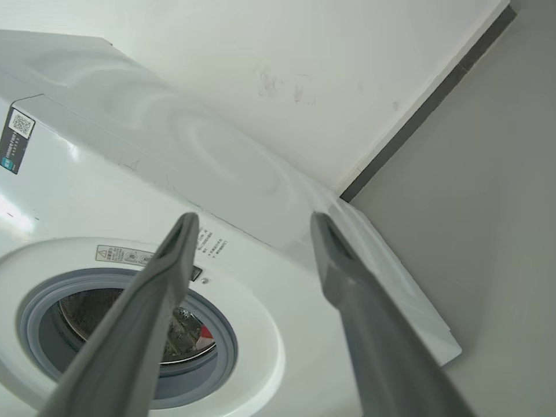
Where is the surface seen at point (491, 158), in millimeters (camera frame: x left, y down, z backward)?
(-470, -111, -659)

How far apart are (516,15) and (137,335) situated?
1.139 m

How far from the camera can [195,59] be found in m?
0.788

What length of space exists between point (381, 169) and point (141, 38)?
0.832m

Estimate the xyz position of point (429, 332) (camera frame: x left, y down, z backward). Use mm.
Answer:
(-237, 195, -465)

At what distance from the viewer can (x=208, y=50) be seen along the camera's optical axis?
0.779 m

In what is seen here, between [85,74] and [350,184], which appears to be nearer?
[85,74]

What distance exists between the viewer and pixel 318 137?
92.1 centimetres

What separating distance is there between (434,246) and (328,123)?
0.462 m

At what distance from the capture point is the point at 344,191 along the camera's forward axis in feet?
3.326

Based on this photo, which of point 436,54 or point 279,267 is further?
point 436,54

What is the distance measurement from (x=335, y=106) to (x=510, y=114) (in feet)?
1.379

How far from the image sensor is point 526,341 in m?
0.449

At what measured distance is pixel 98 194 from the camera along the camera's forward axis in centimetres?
28.6

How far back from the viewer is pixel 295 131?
2.968 feet

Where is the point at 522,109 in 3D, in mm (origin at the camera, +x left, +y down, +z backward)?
(-536, -219, -652)

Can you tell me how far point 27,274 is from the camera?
0.345 metres

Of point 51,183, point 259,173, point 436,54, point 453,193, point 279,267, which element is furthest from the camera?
point 436,54

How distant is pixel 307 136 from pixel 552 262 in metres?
0.642

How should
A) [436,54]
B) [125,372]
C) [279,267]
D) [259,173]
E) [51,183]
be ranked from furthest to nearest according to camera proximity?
[436,54], [259,173], [279,267], [51,183], [125,372]

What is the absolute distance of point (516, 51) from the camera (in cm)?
73.5

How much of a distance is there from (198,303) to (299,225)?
19.9cm

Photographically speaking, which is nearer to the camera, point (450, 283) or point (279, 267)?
point (279, 267)
